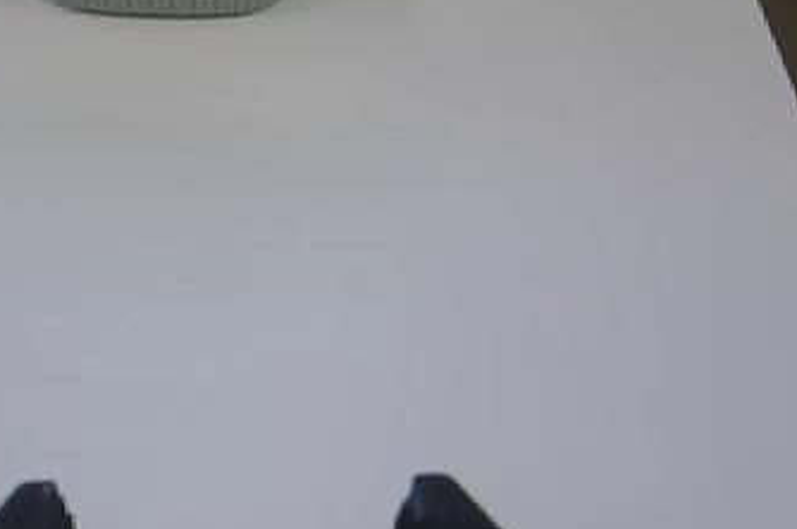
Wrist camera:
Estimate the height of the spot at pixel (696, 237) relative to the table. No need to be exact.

0 in

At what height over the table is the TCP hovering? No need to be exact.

11 in

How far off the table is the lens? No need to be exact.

15 in

